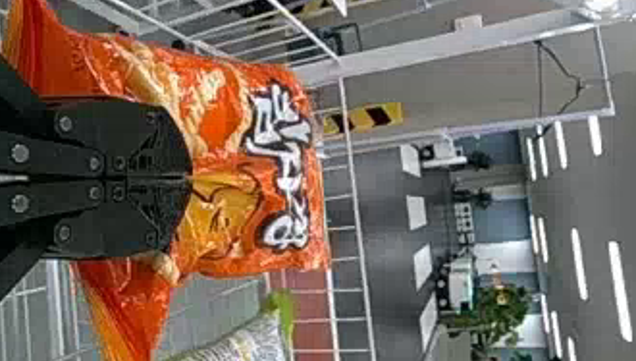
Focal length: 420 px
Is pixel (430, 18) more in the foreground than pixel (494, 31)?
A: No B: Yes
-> A
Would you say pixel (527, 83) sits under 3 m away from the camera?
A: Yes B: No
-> A
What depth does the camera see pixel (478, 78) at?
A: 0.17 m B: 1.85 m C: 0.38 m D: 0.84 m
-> B
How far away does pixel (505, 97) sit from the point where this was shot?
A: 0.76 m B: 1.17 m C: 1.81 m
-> C
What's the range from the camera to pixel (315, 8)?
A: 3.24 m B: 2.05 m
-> B
